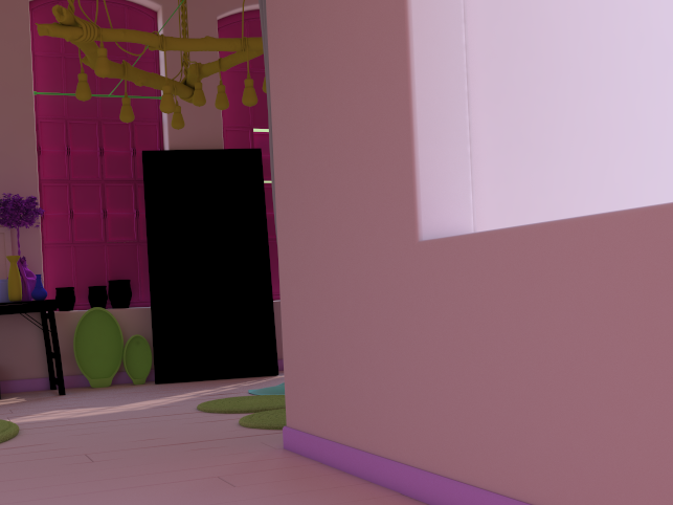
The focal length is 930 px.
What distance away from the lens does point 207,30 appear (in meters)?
9.21

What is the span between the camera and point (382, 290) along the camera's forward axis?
354 cm

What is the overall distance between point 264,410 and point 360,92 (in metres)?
2.92

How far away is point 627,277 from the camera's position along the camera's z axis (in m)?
2.31

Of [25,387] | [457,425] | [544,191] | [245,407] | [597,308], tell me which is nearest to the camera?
[597,308]

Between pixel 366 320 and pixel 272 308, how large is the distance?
518 cm

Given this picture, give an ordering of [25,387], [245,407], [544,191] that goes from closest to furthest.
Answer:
[544,191]
[245,407]
[25,387]

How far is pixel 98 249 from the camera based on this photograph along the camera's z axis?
8.86m

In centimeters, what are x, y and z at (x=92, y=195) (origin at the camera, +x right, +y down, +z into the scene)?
(-233, -54, 887)

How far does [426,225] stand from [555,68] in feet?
2.91

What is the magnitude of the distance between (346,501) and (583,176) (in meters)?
1.56

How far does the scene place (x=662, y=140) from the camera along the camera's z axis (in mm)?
3856

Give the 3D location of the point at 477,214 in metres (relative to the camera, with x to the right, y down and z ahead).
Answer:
(0.53, -0.14, 3.48)

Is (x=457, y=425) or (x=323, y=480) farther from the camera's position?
(x=323, y=480)

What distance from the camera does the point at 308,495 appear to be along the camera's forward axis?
3.45 meters

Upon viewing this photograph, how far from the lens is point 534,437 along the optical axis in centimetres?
267

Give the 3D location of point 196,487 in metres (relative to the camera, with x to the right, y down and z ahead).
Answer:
(-0.57, 0.95, 3.69)

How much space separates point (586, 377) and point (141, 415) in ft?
13.9

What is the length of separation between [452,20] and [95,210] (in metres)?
6.13

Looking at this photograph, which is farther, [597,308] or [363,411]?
[363,411]

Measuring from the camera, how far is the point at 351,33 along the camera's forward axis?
3.74 meters

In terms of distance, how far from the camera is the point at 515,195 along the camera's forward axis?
3.55 meters

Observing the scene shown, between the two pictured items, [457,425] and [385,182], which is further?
[385,182]
